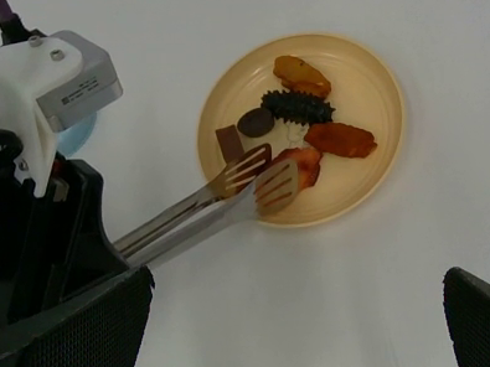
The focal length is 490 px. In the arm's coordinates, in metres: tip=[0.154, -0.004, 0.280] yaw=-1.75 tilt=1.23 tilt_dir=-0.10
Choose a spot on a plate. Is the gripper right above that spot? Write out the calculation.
Plate: pixel (364, 97)
Where the gripper would land: (374, 340)
Gap right in the picture ≈ 0.002 m
Gap up in the picture ≈ 0.227 m
Picture right, in the arm's axes = (cos(yaw), sin(yaw)) = (cos(-1.75), sin(-1.75)) = (-0.178, -0.984)
Picture up, in the arm's axes = (-sin(yaw), cos(yaw)) = (0.984, -0.178)
Move = gap right × picture right + gap up × picture up = 0.002 × (-0.178, -0.984) + 0.227 × (0.984, -0.178) = (0.223, -0.042) m
Target = tip + move = (0.154, -0.004) + (0.223, -0.042) = (0.377, -0.046) m
Length of the move = √(0.223² + (-0.042)²) = 0.227 m
Lined up (within 0.02 m)? 0.227 ≥ 0.02, so no
